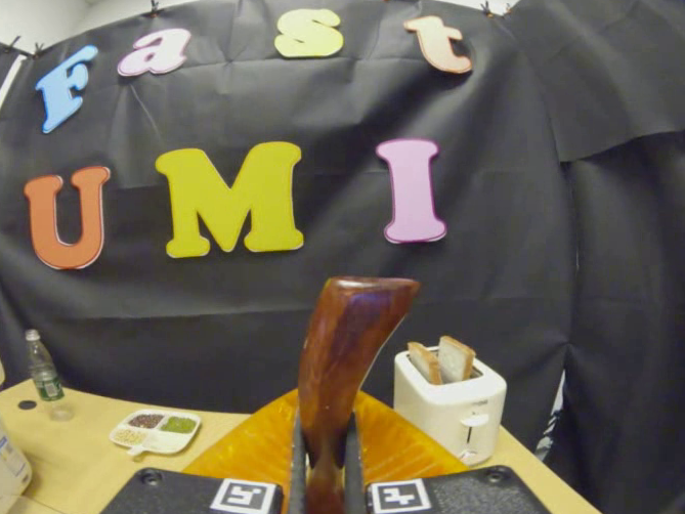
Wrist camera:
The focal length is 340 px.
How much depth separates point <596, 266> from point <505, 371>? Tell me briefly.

Depth-wise, point <505, 371> exceeds point <596, 266> by 0.104 m.

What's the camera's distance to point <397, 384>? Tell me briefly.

The camera sees point <397, 384> at a depth of 0.511 m.

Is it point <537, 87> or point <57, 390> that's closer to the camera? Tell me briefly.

Of point <537, 87> and point <57, 390>, the camera is closer to point <57, 390>.

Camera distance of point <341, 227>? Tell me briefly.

The distance between the lens and point <341, 227> is 0.780 m.

